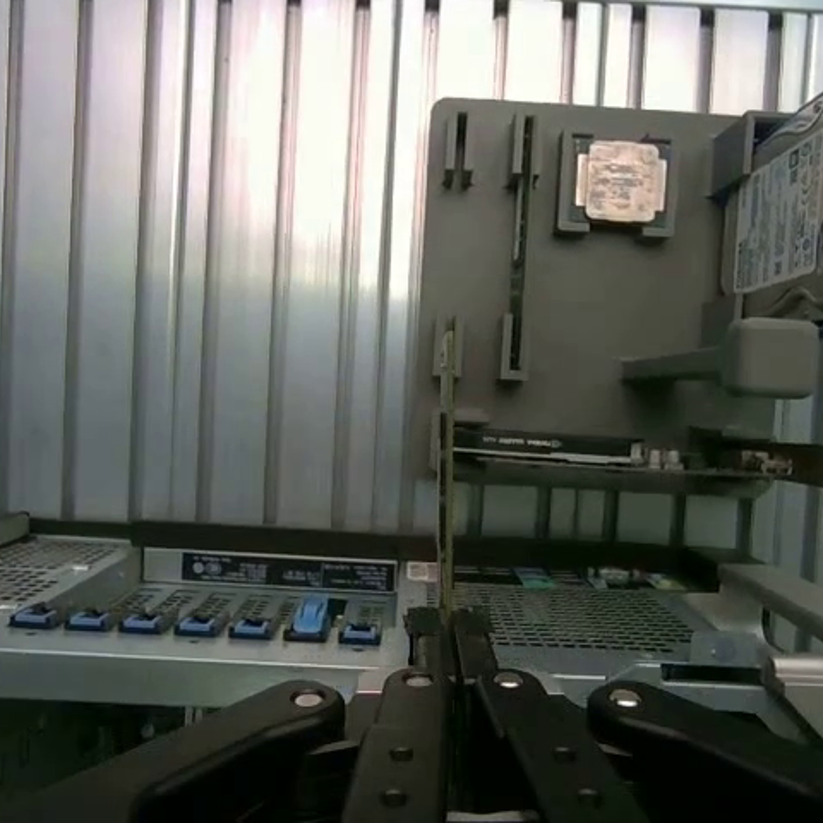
Is the processor chip at [624, 180] more than 3 cm in width? (Y/N)
Y

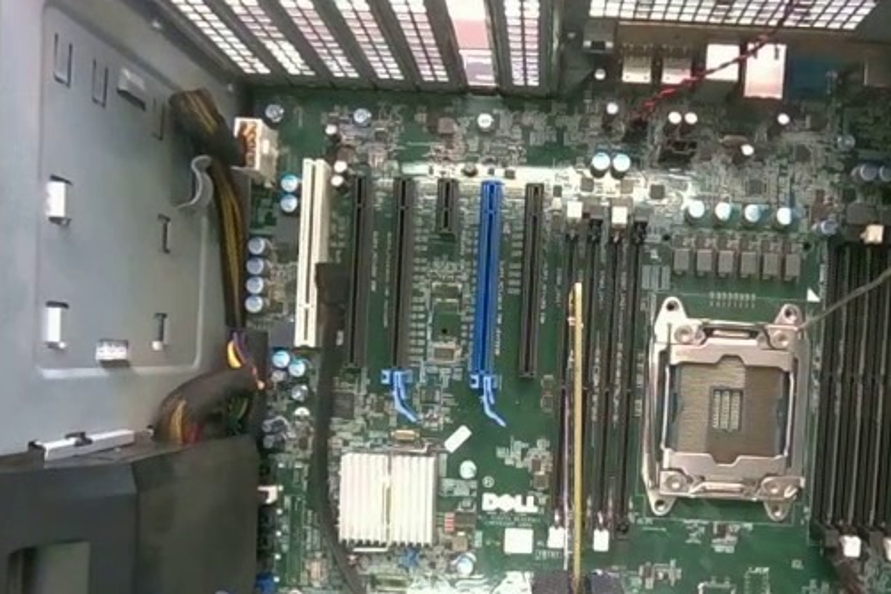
Is the heatsink at [388, 491] more than 2 cm in width? (Y/N)
Y

